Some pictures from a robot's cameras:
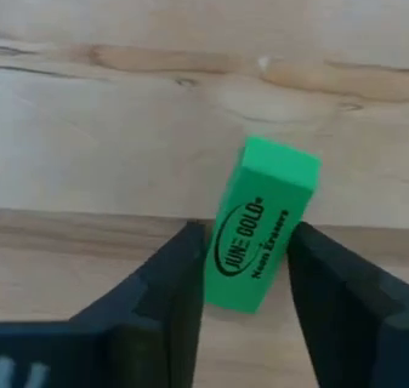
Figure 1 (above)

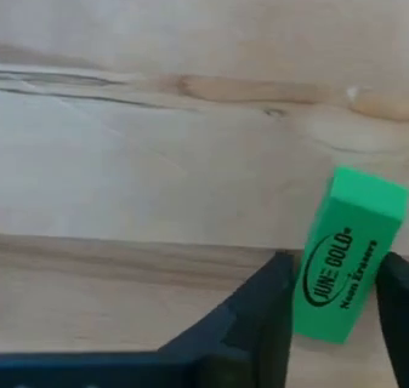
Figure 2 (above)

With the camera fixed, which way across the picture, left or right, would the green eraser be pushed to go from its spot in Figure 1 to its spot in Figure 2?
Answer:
right
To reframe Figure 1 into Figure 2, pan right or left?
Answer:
left
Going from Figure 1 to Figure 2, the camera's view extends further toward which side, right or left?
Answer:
left
